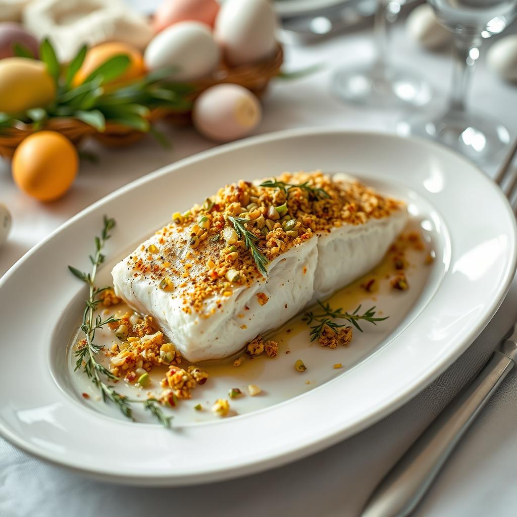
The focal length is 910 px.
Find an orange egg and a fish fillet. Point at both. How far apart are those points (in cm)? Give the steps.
Orange egg: pixel (105, 56), depth ≈ 62.3 cm
Fish fillet: pixel (234, 281), depth ≈ 46.4 cm
Offset in the image plane ≈ 17.8 cm
Depth offset = 62.3 - 46.4 = 15.9 cm
Straight-line distance = √(offset in the image plane² + depth offset²) = √(17.8² + 15.9²) = 23.9 cm
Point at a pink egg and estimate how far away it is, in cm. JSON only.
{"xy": [226, 112], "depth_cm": 60.8}
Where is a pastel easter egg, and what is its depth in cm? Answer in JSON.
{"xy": [45, 165], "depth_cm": 56.3}
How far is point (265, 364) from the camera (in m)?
0.47
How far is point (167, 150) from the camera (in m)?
0.64
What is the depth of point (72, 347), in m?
0.47
